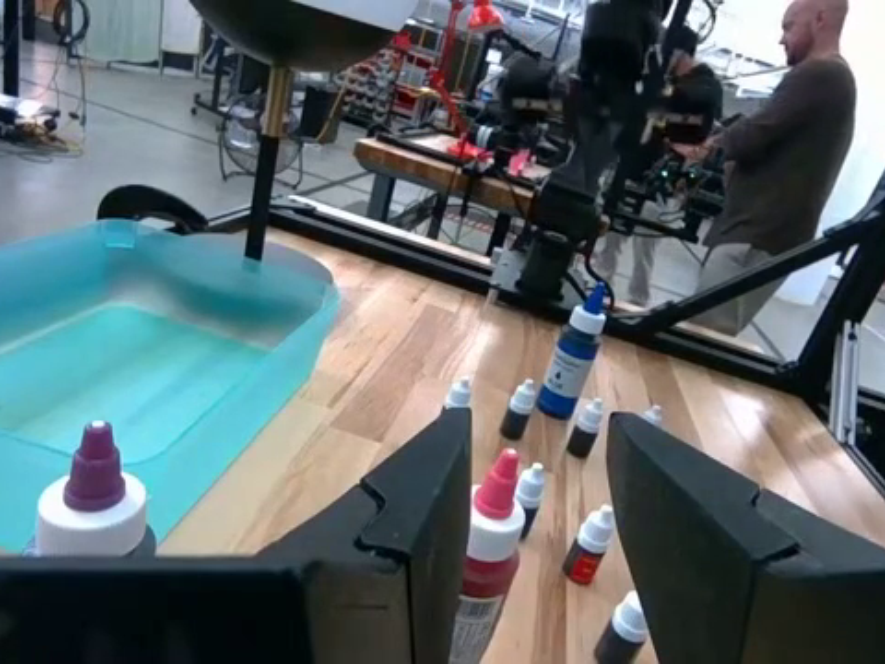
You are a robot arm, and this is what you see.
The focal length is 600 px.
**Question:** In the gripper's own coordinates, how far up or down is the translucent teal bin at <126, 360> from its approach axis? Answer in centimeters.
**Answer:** 10.3 cm down

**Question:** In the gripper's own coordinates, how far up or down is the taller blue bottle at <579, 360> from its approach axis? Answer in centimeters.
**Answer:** 13.4 cm down

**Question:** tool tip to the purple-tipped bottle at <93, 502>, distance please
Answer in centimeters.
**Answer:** 14.4 cm

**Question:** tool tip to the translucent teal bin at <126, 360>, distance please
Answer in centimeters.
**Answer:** 41.2 cm

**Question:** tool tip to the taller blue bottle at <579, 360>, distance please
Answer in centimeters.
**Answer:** 39.6 cm

